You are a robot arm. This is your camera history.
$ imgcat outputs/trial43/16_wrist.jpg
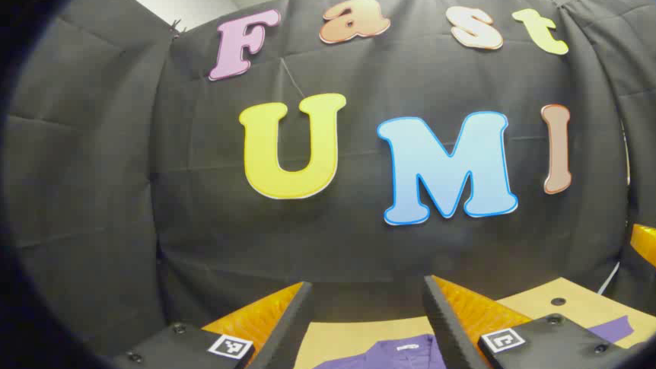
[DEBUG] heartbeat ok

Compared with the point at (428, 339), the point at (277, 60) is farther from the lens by 26.5 centimeters.
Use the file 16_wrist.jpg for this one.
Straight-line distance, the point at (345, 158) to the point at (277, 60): 48.1 centimeters.
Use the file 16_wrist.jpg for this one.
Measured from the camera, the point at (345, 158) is 69.1 centimeters away.
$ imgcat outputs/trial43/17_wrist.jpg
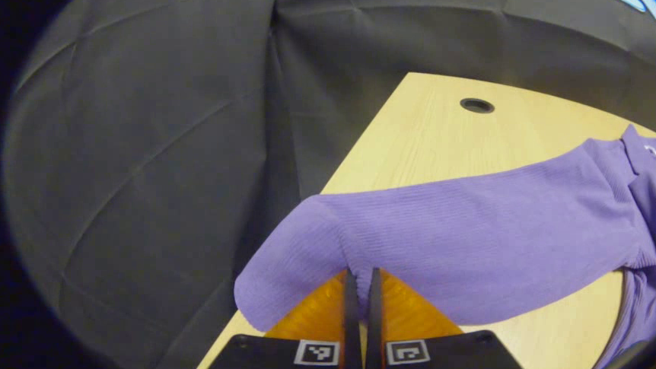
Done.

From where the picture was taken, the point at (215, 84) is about 55.5 centimeters away.
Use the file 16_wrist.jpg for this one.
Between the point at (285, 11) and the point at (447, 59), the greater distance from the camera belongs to the point at (285, 11).
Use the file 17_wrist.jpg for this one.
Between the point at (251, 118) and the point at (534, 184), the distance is 72.1 centimeters.
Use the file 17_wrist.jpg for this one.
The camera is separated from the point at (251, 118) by 69.9 centimeters.
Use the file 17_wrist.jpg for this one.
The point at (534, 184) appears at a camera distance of 17.5 centimeters.
